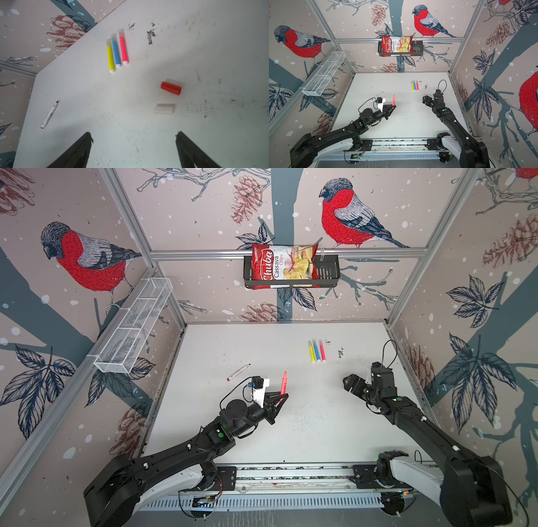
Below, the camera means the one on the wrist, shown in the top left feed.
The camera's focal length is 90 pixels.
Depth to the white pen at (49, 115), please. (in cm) roughly 40.7cm
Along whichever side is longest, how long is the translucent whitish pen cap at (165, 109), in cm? roughly 4.1cm
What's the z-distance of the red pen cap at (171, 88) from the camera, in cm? roughly 19.2cm
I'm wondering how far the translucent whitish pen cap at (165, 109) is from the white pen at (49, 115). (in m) roughly 0.484m
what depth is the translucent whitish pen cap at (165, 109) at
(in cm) roughly 19.9cm
